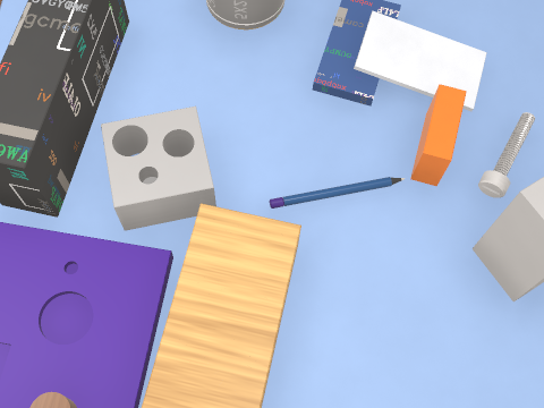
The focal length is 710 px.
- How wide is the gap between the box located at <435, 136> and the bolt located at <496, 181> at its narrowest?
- 0.031 meters
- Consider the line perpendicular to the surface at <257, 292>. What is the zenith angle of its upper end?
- 0 degrees
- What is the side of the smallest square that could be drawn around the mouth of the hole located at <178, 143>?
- 0.025 meters
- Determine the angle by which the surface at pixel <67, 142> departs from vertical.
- 0 degrees
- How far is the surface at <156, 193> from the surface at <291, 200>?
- 0.113 meters
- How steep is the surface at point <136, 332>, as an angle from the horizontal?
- 0 degrees
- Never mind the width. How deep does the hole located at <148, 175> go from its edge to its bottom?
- 0.018 meters
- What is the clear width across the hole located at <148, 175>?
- 0.015 meters
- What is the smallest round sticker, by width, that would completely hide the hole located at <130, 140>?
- 0.028 meters
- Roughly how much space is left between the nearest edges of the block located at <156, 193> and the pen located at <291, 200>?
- 0.044 meters
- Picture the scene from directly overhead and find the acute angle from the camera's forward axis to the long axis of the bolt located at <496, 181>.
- 27 degrees
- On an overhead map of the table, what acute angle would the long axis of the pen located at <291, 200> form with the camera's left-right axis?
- 12 degrees
